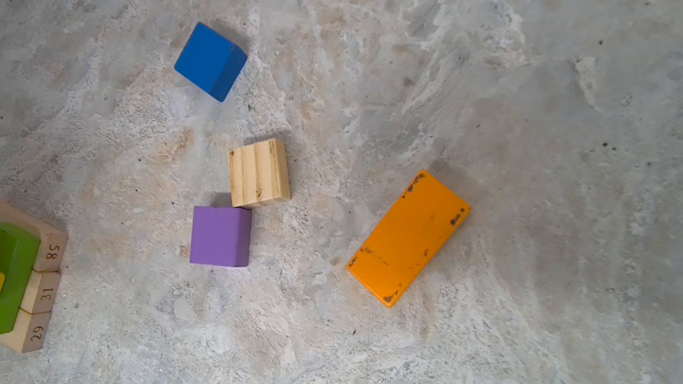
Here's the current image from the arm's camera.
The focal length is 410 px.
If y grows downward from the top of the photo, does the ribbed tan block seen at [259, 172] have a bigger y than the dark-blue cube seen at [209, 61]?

yes

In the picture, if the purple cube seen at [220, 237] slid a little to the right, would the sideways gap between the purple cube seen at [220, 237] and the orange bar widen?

no

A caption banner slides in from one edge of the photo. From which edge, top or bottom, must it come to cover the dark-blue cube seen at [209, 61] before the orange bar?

top

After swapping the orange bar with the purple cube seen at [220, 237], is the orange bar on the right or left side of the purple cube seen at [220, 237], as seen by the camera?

left

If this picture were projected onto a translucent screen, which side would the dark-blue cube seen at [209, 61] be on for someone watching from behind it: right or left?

right

